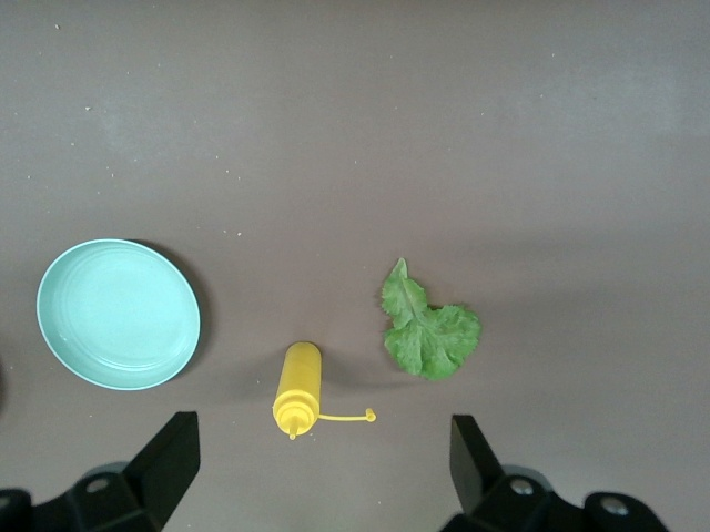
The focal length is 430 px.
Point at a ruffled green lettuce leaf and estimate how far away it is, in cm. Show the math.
Position in the image: (430, 334)
Edges: (382, 297), (464, 360)
Size in pixels = sqrt((464 - 382)**2 + (360 - 297)**2) = 103 px
Actual size ~ 14.1 cm
Depth = focal length * actual size / size in pixels = 430 * 14.1 / 103 = 58.9 cm
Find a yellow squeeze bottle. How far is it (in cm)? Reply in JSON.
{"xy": [300, 388], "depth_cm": 45.0}
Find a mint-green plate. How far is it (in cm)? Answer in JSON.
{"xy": [118, 315], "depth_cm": 55.1}
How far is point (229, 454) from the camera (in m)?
0.606
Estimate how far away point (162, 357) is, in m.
0.562
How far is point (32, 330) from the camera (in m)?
0.557
